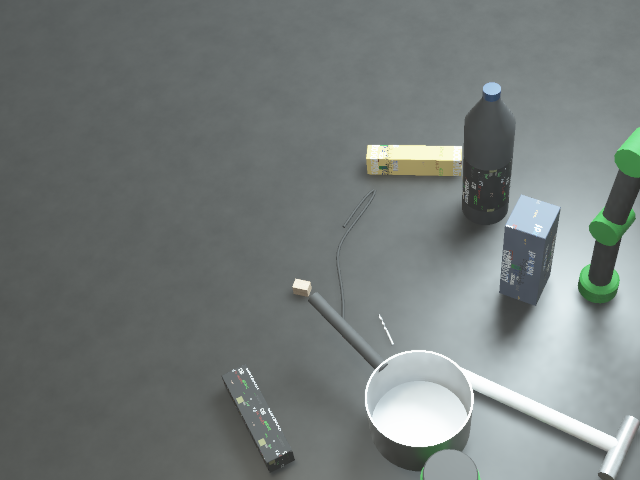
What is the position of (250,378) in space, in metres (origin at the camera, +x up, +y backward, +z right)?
(-0.234, -1.621, -0.117)

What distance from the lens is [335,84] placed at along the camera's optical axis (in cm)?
209.5

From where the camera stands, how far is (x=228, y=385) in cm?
161.7

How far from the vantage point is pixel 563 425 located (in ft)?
5.02

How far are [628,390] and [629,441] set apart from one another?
106mm

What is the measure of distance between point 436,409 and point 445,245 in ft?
1.13

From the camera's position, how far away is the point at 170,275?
1.82m

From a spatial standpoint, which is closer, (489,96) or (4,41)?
(489,96)

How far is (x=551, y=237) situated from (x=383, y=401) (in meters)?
0.39

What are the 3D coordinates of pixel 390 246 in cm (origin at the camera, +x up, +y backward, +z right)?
(-1.2, -181.0, 13.3)

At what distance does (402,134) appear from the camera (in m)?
1.98

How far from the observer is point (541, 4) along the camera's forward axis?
218.9 cm

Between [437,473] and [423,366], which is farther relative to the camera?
[423,366]

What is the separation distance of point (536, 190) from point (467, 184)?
179 millimetres

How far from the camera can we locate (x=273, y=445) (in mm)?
1541

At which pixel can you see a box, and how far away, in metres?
(258, 418), 1.573 metres

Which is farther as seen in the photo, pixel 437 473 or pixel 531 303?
pixel 531 303

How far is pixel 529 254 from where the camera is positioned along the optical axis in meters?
1.59
